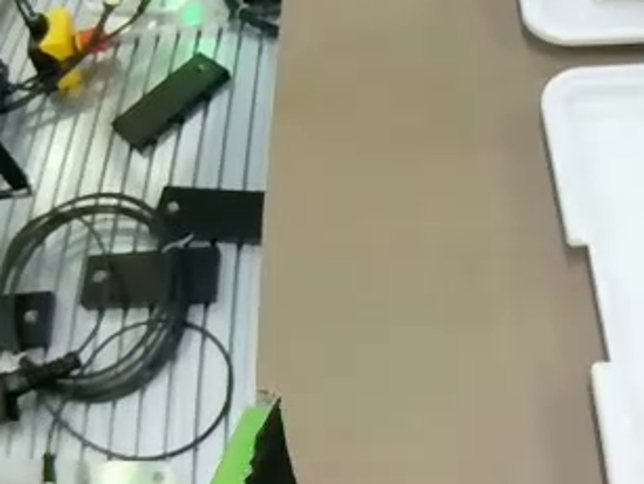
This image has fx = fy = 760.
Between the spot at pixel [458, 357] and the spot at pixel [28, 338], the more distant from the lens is the spot at pixel [28, 338].
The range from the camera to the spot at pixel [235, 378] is 72.8 centimeters.
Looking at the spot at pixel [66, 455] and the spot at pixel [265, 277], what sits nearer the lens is the spot at pixel [265, 277].
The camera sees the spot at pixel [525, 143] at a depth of 63.0 centimeters.
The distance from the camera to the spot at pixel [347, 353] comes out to 55.9 centimeters.
